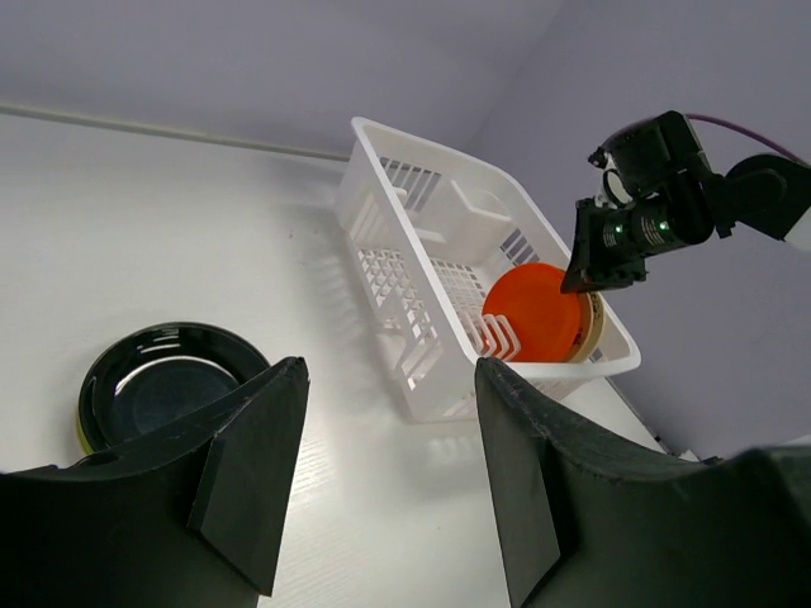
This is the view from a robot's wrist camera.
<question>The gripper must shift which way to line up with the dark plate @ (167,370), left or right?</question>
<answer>left</answer>
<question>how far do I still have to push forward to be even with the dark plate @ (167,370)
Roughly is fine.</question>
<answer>roughly 14 cm</answer>
